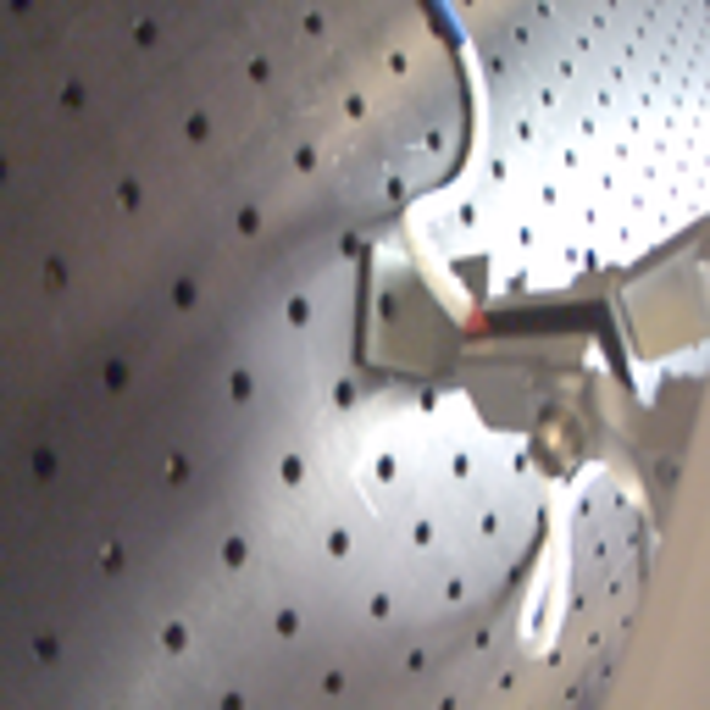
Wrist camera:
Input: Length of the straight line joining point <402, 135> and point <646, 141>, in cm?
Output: I get 18.7 cm.
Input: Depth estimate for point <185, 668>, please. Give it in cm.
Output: Approximately 14.6 cm.
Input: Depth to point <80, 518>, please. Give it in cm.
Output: Roughly 13.0 cm.
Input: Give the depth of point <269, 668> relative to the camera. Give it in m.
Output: I'd say 0.161 m.
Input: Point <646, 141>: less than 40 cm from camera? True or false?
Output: True
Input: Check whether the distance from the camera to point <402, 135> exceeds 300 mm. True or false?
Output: False
